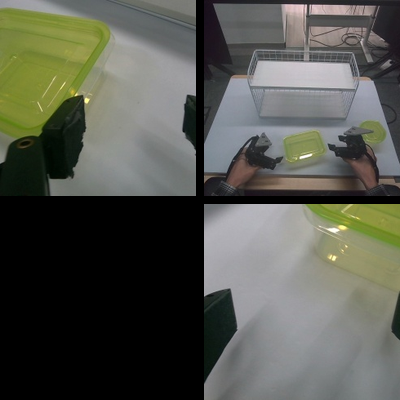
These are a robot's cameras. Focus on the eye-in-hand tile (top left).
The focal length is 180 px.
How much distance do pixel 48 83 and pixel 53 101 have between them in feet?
0.080

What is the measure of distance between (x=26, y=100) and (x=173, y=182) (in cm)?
15.8

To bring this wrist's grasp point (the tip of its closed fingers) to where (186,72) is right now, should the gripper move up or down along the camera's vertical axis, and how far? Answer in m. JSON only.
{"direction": "up", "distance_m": 0.033}

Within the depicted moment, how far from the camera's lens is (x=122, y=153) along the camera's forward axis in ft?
0.454

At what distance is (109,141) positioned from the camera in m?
0.147

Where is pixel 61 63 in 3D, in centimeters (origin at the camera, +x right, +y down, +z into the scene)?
(-4.0, -3.9, 20.6)

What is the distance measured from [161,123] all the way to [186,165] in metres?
0.037

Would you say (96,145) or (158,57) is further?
(158,57)

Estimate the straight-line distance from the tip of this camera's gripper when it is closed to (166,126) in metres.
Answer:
0.047

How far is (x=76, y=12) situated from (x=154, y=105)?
0.186m

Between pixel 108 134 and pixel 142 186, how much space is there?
0.158 ft

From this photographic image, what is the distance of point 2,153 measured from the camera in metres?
0.170

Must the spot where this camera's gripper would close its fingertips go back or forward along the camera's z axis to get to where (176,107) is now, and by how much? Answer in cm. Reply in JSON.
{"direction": "forward", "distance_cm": 3.6}

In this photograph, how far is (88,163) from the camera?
14.3 centimetres

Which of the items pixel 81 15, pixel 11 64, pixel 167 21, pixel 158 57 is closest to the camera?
pixel 158 57

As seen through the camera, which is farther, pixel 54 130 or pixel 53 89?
pixel 53 89

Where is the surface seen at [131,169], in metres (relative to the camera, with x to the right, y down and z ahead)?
(0.025, 0.054, 0.131)

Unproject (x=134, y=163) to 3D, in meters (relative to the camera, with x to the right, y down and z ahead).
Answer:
(0.028, 0.050, 0.132)

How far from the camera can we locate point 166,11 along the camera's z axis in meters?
0.194

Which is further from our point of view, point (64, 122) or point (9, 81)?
point (9, 81)

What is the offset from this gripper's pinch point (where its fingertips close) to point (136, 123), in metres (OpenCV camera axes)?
(0.010, 0.013, 0.038)

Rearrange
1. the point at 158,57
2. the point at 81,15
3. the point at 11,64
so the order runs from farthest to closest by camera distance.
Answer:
the point at 81,15
the point at 11,64
the point at 158,57

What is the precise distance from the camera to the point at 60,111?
0.277 feet

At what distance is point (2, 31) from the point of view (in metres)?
0.230

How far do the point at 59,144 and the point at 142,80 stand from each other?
120 millimetres

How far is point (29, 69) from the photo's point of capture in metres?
0.213

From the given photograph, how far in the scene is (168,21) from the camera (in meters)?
0.201
